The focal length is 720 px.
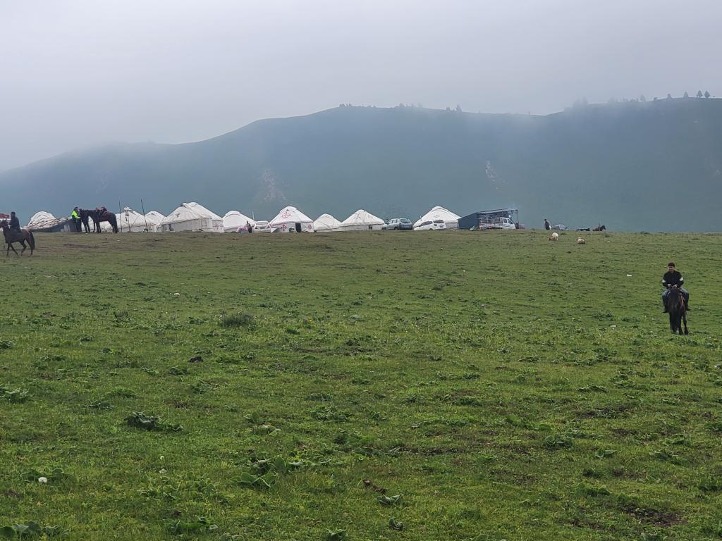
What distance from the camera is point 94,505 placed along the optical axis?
7.77 m

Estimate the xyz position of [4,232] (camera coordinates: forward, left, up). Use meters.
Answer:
(38.09, 18.78, 1.99)

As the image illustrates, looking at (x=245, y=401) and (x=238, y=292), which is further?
(x=238, y=292)

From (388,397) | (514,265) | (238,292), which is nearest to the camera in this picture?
(388,397)

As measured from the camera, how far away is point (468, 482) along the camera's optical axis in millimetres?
9195

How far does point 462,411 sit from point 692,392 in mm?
4903

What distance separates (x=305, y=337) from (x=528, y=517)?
35.0ft

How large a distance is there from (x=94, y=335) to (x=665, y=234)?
164 ft

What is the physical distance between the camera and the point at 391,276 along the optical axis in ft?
116

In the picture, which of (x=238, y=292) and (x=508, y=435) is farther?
(x=238, y=292)

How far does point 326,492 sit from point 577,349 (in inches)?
457

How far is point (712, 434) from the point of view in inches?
445

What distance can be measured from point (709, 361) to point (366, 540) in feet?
41.7

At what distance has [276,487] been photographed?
28.3ft

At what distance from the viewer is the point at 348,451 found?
10.2 m

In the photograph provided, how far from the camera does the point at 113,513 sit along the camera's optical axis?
7605mm

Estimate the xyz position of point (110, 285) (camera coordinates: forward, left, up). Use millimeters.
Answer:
(29625, 10273, -621)

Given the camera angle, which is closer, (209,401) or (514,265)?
(209,401)

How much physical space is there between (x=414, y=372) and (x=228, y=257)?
1088 inches

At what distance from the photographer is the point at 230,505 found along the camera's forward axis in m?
8.04

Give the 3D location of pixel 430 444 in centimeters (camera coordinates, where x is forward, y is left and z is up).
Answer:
(1056, -101, -255)

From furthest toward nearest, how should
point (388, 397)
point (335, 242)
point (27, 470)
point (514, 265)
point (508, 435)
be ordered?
point (335, 242), point (514, 265), point (388, 397), point (508, 435), point (27, 470)

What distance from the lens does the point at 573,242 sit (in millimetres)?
50062
